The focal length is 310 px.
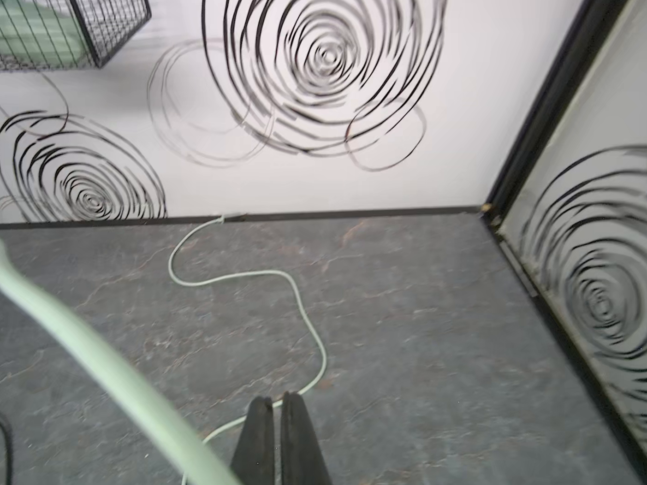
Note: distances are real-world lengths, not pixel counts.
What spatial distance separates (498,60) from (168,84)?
46.7 centimetres

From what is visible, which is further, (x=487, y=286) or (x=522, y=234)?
(x=522, y=234)

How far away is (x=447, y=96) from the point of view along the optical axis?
482mm

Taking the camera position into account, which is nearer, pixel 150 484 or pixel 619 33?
pixel 150 484

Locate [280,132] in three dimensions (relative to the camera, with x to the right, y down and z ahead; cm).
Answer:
(-7.3, -16.9, 49.7)

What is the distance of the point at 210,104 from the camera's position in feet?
1.497

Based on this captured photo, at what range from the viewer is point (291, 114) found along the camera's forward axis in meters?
0.479

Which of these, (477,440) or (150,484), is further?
(477,440)

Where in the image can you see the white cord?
(304,314)

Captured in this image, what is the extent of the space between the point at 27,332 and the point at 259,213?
40.5 centimetres

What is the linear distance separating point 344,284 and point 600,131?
0.363 metres

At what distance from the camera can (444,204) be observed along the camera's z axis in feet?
2.017

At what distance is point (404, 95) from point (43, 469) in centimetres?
62.5

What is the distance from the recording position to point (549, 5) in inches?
16.45

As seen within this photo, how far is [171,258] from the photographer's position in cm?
48.3

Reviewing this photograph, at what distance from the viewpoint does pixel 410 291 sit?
1.531ft

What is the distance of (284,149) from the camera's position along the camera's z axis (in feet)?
1.695

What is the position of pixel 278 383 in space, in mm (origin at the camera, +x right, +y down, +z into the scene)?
(-56, 157, 369)
